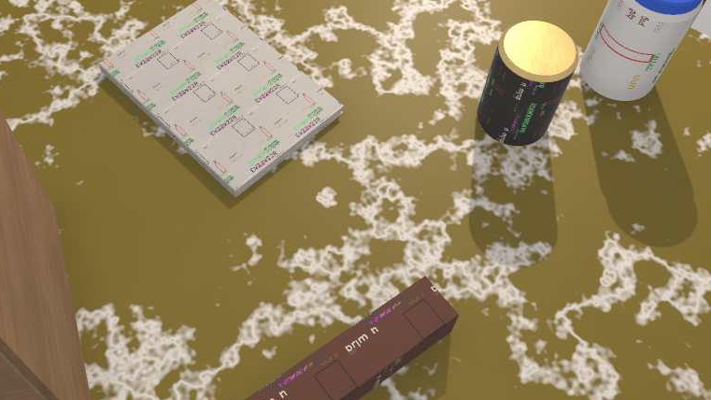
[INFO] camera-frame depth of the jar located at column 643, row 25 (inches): 28.6
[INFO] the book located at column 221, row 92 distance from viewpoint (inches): 30.9
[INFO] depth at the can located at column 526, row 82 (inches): 27.5
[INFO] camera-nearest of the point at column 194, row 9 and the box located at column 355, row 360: box located at column 355, row 360
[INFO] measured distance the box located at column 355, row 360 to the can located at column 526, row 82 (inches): 11.5
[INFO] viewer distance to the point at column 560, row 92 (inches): 28.3
